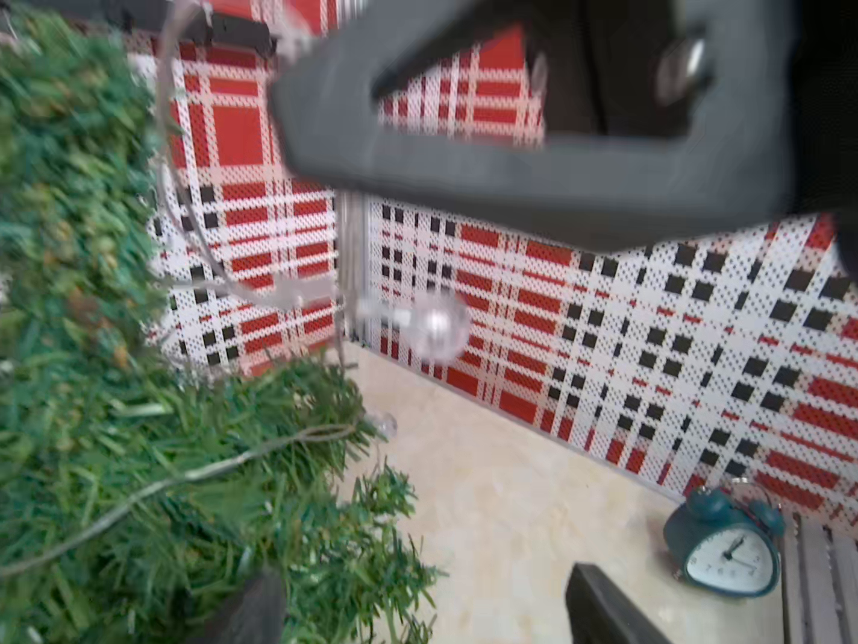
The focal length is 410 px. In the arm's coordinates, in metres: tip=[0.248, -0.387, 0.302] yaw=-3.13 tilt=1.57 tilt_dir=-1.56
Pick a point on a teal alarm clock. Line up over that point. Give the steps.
Teal alarm clock: pixel (719, 533)
Spot straight below the gripper: below the image
Gap right in the image ≈ 0.306 m
Gap up in the image ≈ 0.217 m
Image right, in the arm's axes = (cos(yaw), sin(yaw)) = (cos(-3.13), sin(-3.13)) = (-1.000, -0.012)
Image up, in the arm's axes = (-sin(yaw), cos(yaw)) = (0.012, -1.000)
Move = gap right · image right + gap up · image up = 0.306 · (-1.000, -0.012) + 0.217 · (0.012, -1.000) = (-0.303, -0.221) m
Target = tip + move = (0.248, -0.387) + (-0.303, -0.221) = (-0.055, -0.608) m
Distance to move = √((-0.303)² + (-0.221)²) = 0.375 m
Already lined up (within 0.02 m)? 0.375 ≥ 0.02, so no
